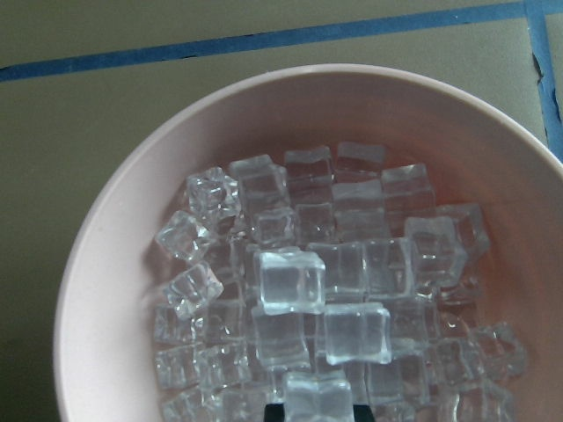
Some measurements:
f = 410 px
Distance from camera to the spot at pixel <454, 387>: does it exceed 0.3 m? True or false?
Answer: false
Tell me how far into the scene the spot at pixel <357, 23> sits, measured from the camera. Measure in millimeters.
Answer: 250 mm
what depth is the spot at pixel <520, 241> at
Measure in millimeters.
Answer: 174 mm
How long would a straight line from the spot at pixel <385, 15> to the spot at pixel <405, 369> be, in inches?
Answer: 8.0 in
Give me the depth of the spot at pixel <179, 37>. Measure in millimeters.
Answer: 258 mm
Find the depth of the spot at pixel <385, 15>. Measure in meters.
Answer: 0.250 m
